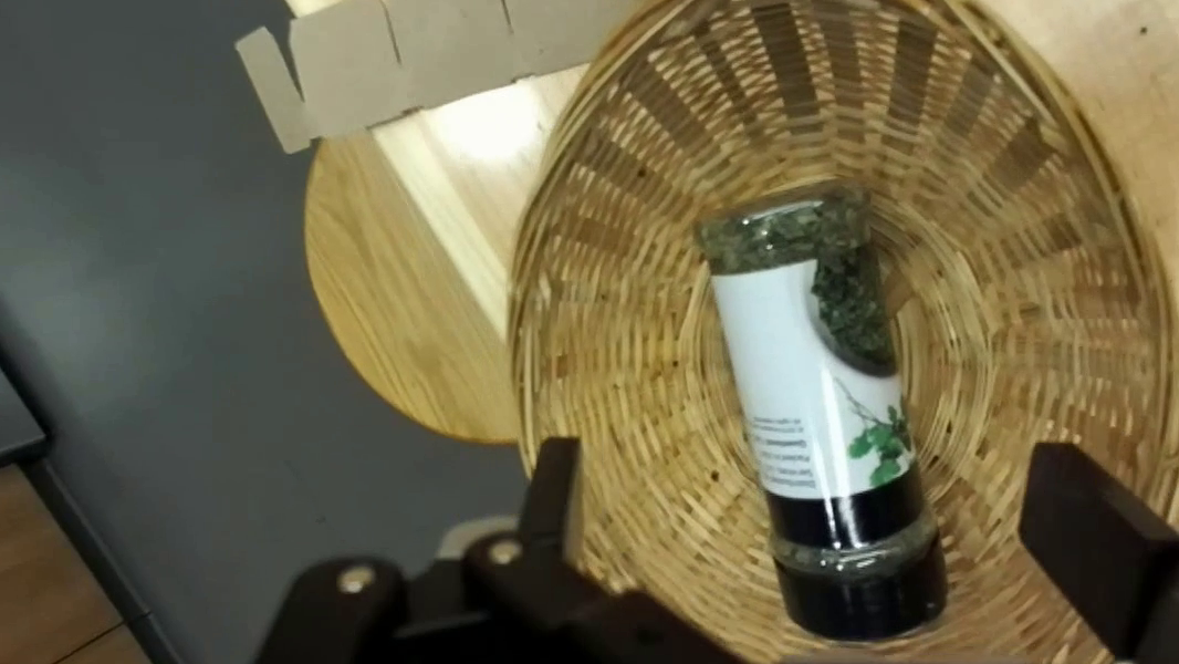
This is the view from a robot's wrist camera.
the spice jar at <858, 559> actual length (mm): 127
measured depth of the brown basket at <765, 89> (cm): 22.3
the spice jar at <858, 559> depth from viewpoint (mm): 226
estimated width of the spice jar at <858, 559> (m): 0.043
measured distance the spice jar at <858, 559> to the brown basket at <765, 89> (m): 0.133
